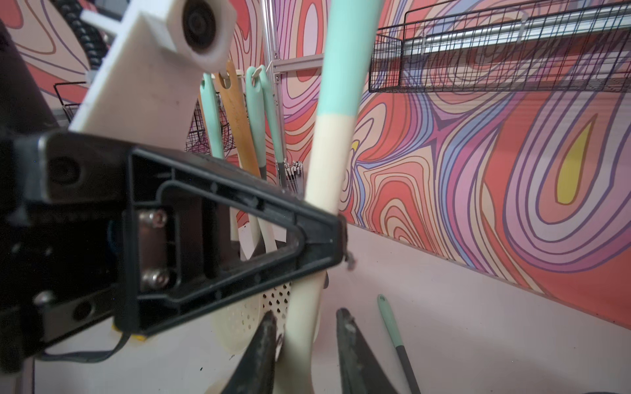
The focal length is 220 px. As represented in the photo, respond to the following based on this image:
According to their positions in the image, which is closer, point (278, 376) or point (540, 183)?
point (278, 376)

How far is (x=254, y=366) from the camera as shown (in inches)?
2.55

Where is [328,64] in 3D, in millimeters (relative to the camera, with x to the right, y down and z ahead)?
(8, -41, 74)

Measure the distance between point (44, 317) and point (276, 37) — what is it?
838 millimetres

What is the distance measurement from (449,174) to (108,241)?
0.623m

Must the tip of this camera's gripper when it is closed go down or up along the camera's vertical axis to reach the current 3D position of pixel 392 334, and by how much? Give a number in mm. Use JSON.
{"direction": "down", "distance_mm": 181}

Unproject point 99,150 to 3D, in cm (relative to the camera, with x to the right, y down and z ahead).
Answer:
(-7.2, -1.5, 7.7)

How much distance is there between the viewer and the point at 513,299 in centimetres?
45.1

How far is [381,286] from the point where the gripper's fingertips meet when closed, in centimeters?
46.2

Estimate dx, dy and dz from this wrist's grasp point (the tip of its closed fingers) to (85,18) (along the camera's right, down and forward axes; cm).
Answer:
(-9.7, -12.3, 0.1)

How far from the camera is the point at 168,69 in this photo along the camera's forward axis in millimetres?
102

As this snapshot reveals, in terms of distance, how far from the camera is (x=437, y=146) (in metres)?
0.534

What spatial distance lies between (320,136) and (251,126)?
0.641 ft

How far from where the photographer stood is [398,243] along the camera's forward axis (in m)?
0.625

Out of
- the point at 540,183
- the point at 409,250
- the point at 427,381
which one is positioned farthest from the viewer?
the point at 409,250

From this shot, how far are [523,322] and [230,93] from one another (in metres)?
0.607

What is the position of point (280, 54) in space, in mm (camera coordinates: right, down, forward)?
(-81, -446, 740)

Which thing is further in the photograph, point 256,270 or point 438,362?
point 438,362

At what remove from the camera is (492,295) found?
46.3cm

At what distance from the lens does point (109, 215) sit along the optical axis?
0.084 metres

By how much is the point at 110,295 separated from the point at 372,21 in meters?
0.139

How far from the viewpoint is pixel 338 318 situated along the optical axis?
91 millimetres

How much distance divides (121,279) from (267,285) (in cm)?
6.2

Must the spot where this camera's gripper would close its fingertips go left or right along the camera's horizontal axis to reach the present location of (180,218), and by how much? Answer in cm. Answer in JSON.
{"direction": "left", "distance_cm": 5.2}

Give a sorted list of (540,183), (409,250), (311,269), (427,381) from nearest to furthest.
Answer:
(311,269) → (427,381) → (540,183) → (409,250)

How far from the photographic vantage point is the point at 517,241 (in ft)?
1.593

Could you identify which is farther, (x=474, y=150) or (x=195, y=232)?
(x=474, y=150)
